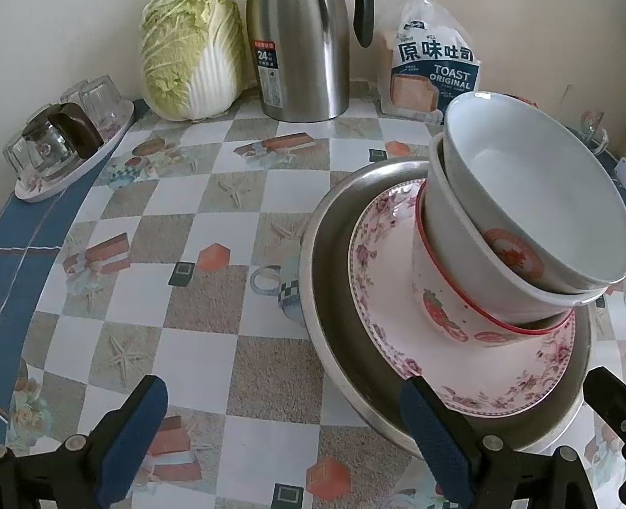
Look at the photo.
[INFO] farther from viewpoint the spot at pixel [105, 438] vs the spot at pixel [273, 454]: The spot at pixel [273, 454].
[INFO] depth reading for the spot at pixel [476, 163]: 13.8 cm.
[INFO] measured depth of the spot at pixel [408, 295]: 21.1 cm.
